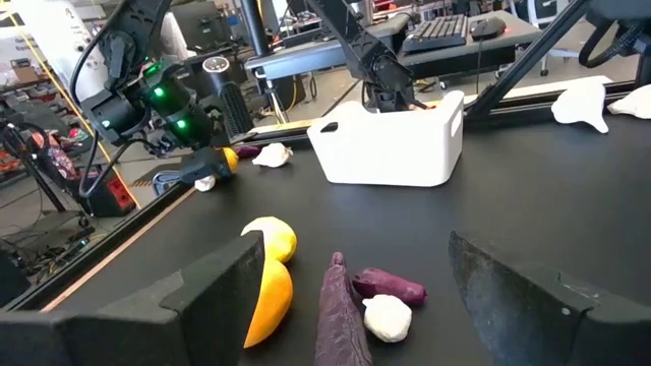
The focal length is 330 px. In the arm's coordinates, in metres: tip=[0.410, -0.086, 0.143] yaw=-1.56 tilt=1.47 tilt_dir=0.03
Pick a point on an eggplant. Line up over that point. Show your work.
Eggplant: pixel (373, 281)
Spot straight below the gripper: below the picture
Offset right in the picture ≈ 0.001 m
Offset up in the picture ≈ 0.118 m
Picture right, in the arm's axes = (cos(yaw), sin(yaw)) = (cos(-1.56), sin(-1.56)) = (0.011, -1.000)
Picture up, in the arm's axes = (-sin(yaw), cos(yaw)) = (1.000, 0.011)
Move = offset right * picture right + offset up * picture up = 0.001 * (0.011, -1.000) + 0.118 * (1.000, 0.011) = (0.118, 0.000) m
Target = tip + move = (0.410, -0.086) + (0.118, 0.000) = (0.528, -0.086) m
Length of the move = sqrt(0.118^2 + 0.000^2) = 0.118 m
Lined up before the move (within 0.02 m)? 0.118 >= 0.02, so no
